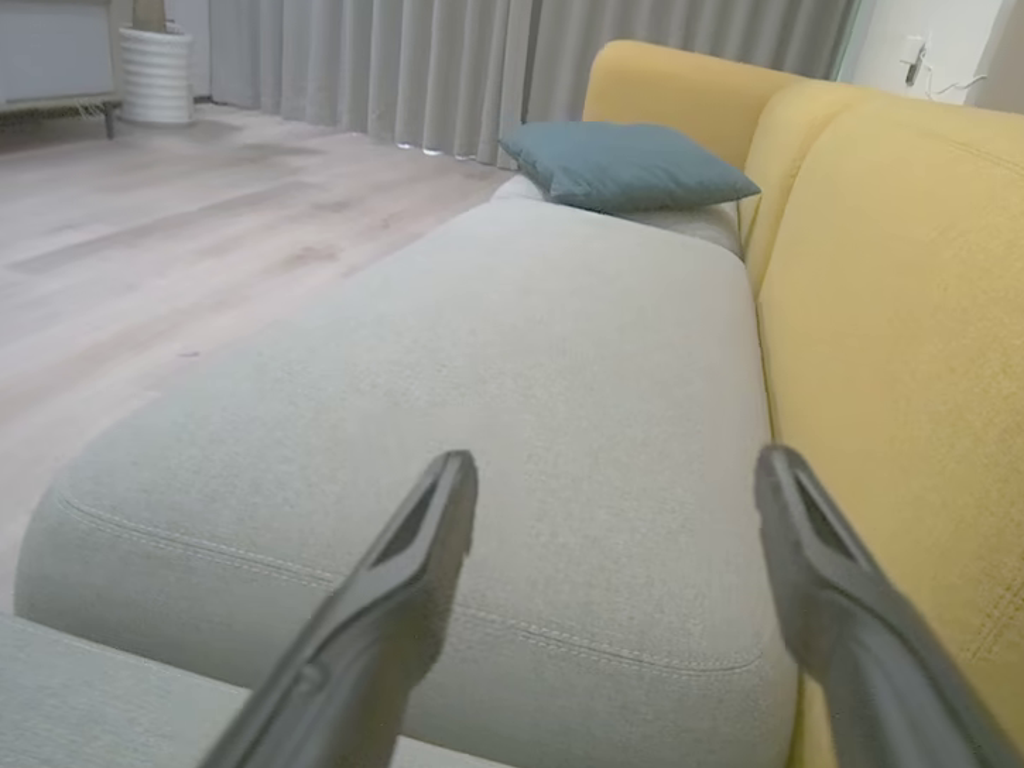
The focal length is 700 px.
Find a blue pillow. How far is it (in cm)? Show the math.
Position in the image: (608, 165)
Opposite edges: (521, 167), (733, 167)
Size in the image = 733 - 521 = 212 px
Actual size: about 45.9 cm
Depth = focal length * actual size / size in the image = 700 * 45.9 / 212 = 151.6 cm
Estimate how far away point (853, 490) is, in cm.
50.6
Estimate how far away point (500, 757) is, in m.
0.432
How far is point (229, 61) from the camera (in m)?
3.454
